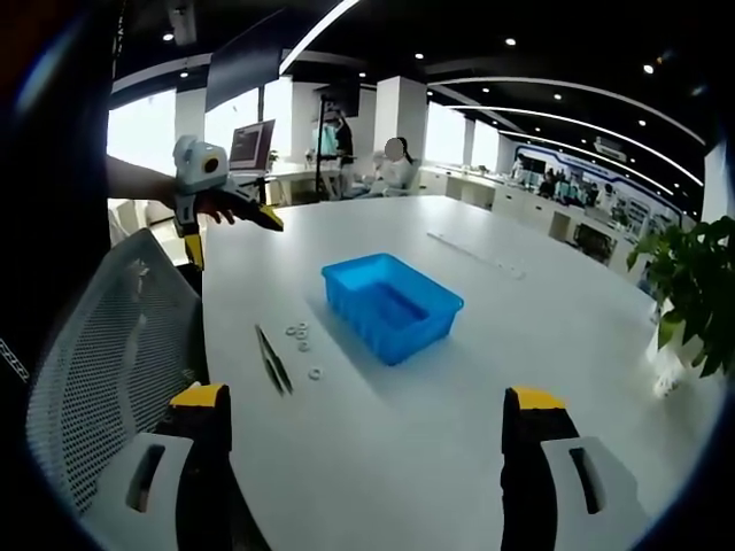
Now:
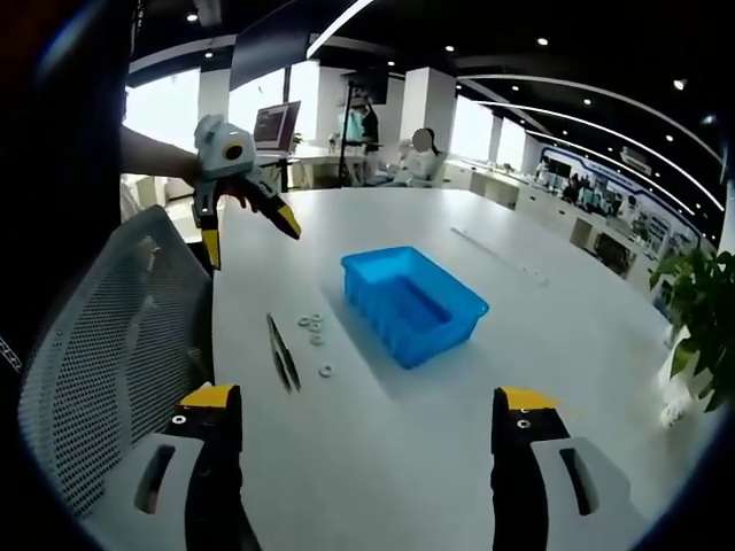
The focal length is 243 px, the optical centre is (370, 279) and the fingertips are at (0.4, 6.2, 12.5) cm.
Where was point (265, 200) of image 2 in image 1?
[244, 204]
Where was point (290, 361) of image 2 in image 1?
[281, 367]
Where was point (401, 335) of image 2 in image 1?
[382, 336]
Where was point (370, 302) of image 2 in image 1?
[351, 308]
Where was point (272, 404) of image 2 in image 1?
[265, 408]
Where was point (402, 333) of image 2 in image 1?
[383, 333]
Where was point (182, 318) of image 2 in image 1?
[175, 335]
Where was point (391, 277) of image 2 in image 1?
[370, 283]
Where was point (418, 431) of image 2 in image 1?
[406, 423]
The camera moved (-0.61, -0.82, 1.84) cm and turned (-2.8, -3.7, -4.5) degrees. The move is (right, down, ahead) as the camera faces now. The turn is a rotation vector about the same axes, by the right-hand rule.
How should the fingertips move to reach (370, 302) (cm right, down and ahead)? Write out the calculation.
Match in image 1: (351, 308)
Lens distortion: small
With the camera's turn undone = (351, 308) rotated by (2.8, 3.7, 4.5) degrees = (365, 295)
Disparity in y = 295 - 302 = -7 px, too small to triangulate
Depth by eye ≈ 28.0 cm
Right of the camera = (x - centre x) × depth / focal length = (370 - 370) × 28.0 / 243 = 0.0 cm
Down from the camera = (y - centre y) × depth / focal length = (302 - 279) × 28.0 / 243 = 2.7 cm
From the fingertips = (right, down, depth) - fingertips = (0.0, 2.7, 28.0) - (0.4, 6.2, 12.5) = (-0.4, -3.5, 15.5) cm
Between the fingers? no
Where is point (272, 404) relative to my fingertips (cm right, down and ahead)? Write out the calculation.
Match in image 1: (265, 408)
Lens distortion: significant, but it mostly cancels in the depth
With the camera's turn undone = (265, 408) rotated by (2.8, 3.7, 4.5) degrees = (277, 383)
Disparity in y = 383 - 404 = -21 px
Pixels from centre = 383 - 279 = 104 px
Depth = (focal length × move down - pixels from centre × move ahead) / disparity = (243 × (-0.82) - 104 × 1.84) / (-21) = (-199.26 - 191.36) / (-21) = -390.62 / (-21) = 18.6 cm
Right of the camera ≈ -8.9 cm
Down from the camera ≈ 11.3 cm
From the fingertips = (right, down, depth) - fingertips = (-8.9, 11.3, 18.6) - (0.4, 6.2, 12.5) = (-9.3, 5.1, 6.1) cm
Between the fingers? no
